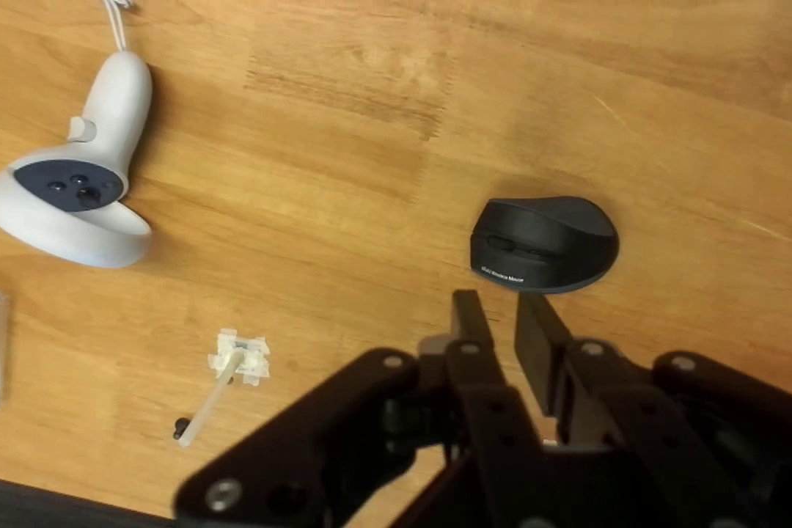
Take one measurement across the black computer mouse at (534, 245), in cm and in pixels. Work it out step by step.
Actual size ≈ 9.9 cm
Opposite edges: (471, 248), (620, 242)
Size in pixels = √((620 - 471)² + (248 - 242)²) = 149 px
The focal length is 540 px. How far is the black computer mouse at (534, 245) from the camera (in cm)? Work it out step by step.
Depth = focal length · actual size / size in pixels = 540 · 9.9 / 149 = 35.9 cm
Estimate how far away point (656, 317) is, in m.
0.411
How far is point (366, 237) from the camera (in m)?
0.401
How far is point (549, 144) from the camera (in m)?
0.377
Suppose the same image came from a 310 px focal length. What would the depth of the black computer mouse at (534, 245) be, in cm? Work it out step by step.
Depth = focal length · actual size / size in pixels = 310 · 9.9 / 149 = 20.6 cm
